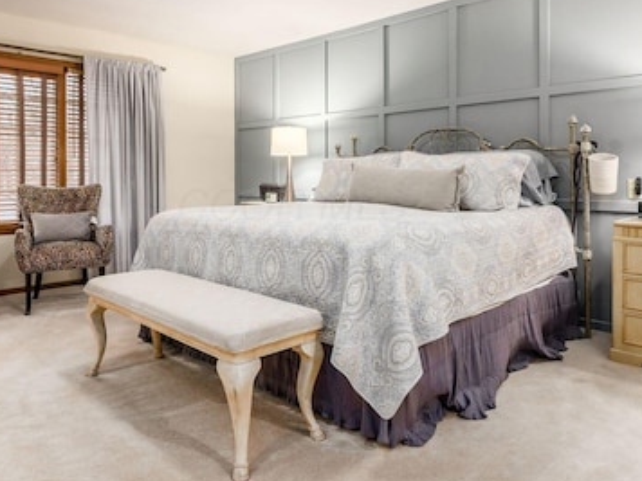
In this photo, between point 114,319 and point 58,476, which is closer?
point 58,476

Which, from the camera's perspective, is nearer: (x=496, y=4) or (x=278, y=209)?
(x=278, y=209)

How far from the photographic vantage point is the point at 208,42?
576 centimetres

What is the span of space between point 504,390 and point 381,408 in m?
1.04

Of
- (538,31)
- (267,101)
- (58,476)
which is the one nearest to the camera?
(58,476)

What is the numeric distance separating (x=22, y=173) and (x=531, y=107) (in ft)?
15.0

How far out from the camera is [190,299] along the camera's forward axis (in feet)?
7.71

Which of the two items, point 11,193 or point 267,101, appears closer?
point 11,193

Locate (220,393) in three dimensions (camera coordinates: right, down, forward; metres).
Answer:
(-0.51, 0.76, 2.70)

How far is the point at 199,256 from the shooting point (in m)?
2.94

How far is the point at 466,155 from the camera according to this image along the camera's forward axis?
3.87 m

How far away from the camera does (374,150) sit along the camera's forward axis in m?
5.19

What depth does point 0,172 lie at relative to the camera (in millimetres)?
4823

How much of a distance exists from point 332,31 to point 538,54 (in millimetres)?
2174

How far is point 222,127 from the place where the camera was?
6507 millimetres

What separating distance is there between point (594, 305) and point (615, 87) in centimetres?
153

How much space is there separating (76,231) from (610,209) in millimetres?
4238

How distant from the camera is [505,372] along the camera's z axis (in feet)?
9.79

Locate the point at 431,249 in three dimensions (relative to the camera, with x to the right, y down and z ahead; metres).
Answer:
(0.48, 0.03, 2.36)

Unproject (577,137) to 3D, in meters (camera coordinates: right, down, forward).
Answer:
(1.83, -0.75, 3.87)

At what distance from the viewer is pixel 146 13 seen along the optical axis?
4.68 m

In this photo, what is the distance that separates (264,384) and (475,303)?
112cm

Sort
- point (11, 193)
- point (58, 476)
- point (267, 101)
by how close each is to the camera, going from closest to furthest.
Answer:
1. point (58, 476)
2. point (11, 193)
3. point (267, 101)
